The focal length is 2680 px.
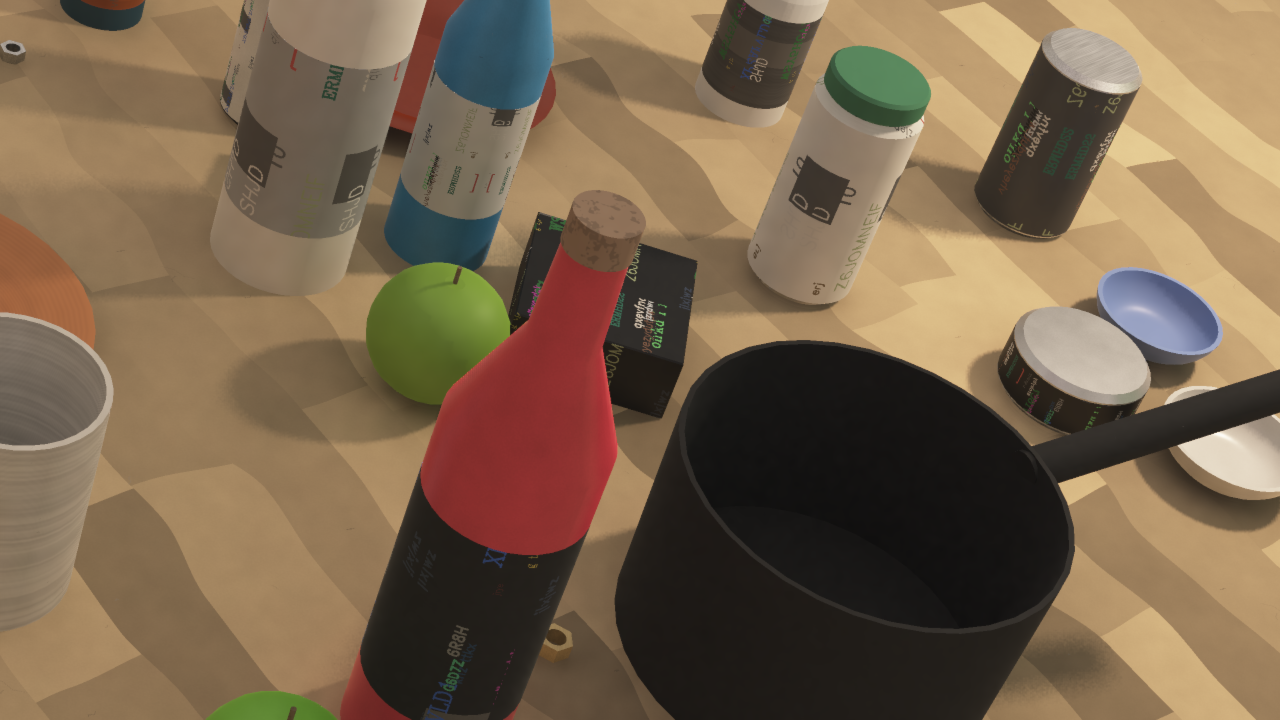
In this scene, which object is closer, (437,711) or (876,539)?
(437,711)

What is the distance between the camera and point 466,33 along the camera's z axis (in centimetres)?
140.4

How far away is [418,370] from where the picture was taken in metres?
1.360

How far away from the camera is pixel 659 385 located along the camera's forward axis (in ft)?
4.706

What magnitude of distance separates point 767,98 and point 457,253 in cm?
29.5

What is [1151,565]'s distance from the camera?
1.480 meters

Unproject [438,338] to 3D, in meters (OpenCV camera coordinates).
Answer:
(-0.102, -0.011, 1.354)

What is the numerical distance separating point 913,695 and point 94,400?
0.394 m

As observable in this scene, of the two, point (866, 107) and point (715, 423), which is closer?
point (715, 423)

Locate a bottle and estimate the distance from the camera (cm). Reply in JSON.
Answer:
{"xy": [503, 497], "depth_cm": 109.0}

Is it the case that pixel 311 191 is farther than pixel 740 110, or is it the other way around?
pixel 740 110

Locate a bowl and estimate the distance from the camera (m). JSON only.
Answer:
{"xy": [1159, 315], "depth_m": 1.665}

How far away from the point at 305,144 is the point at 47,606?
0.958ft

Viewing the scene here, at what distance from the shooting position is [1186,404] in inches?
53.96

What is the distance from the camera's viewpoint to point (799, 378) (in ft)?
4.451

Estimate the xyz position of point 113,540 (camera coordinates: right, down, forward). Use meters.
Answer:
(-0.247, 0.085, 1.258)

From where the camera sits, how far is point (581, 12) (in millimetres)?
1745

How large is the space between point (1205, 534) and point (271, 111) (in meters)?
0.575

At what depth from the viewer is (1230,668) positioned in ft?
4.699
